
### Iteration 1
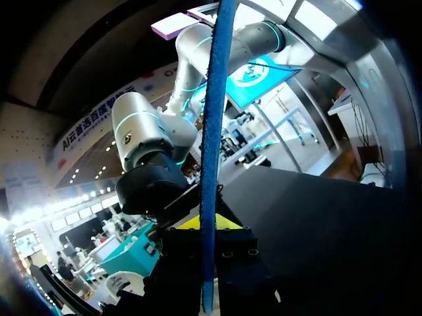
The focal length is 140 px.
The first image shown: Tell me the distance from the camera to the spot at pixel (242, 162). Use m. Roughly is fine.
3.8

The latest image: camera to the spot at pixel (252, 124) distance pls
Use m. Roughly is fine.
4.0


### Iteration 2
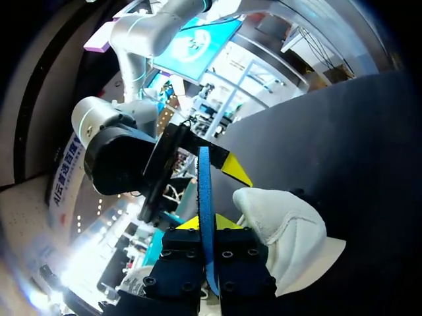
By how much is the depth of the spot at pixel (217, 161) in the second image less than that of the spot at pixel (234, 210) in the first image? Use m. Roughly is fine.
0.4


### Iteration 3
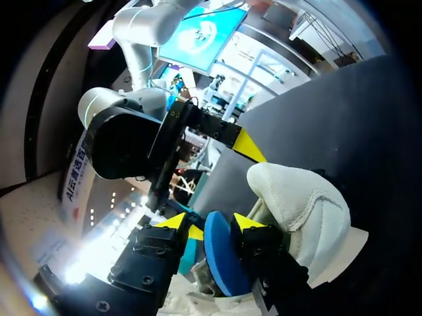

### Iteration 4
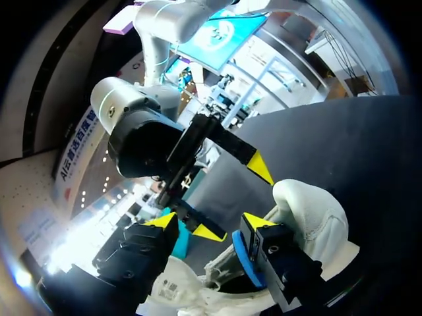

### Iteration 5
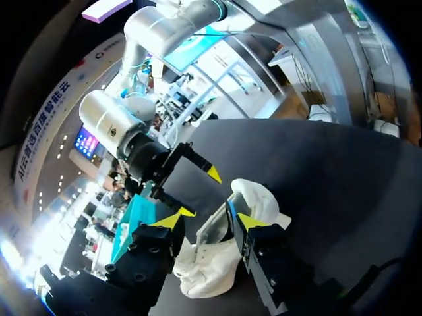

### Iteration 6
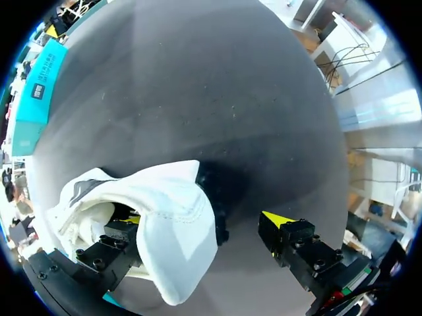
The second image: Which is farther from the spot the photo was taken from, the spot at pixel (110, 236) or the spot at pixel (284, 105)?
spot at pixel (110, 236)

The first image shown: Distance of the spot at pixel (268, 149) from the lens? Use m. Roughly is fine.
4.3

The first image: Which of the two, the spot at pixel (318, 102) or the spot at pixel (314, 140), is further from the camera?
spot at pixel (314, 140)

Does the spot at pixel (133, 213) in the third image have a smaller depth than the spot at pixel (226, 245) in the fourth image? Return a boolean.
false

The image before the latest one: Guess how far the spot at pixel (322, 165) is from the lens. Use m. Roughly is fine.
0.2

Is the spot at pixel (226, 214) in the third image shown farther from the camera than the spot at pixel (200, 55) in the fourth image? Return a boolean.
false

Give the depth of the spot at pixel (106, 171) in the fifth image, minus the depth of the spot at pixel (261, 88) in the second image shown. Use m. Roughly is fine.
1.8

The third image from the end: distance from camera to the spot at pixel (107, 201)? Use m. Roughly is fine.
4.8

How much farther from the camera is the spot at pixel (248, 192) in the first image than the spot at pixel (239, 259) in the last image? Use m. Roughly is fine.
0.4

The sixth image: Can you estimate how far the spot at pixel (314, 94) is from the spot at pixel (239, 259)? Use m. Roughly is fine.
0.3

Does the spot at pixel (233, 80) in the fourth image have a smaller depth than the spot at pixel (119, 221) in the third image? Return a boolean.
true

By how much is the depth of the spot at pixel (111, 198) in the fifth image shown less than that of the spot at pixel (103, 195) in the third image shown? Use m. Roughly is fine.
2.7

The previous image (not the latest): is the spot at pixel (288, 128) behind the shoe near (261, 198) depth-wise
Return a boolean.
true

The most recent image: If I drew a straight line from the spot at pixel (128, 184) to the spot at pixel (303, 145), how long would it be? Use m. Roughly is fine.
0.2

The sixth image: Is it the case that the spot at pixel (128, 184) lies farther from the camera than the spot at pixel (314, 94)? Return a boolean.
false

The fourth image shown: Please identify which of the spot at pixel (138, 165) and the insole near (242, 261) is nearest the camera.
insole near (242, 261)

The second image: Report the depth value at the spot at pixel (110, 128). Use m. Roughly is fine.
0.1

